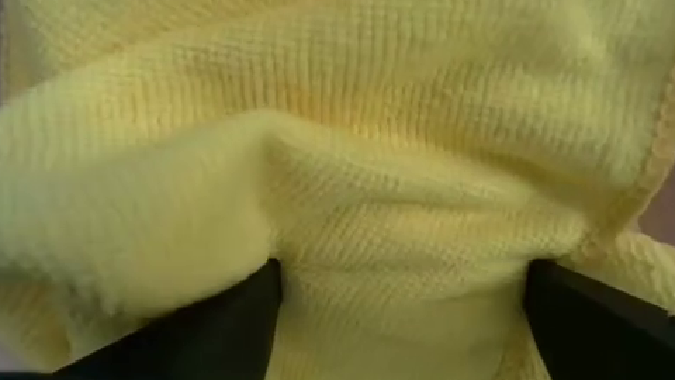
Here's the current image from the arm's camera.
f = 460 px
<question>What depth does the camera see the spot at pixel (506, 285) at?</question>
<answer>10.2 cm.</answer>
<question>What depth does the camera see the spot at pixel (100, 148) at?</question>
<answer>8.2 cm.</answer>
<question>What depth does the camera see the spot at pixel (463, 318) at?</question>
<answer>10.6 cm.</answer>
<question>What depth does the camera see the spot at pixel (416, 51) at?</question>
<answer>8.1 cm.</answer>
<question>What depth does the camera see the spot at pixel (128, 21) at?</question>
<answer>8.5 cm.</answer>
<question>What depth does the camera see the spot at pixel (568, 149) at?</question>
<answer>8.5 cm.</answer>
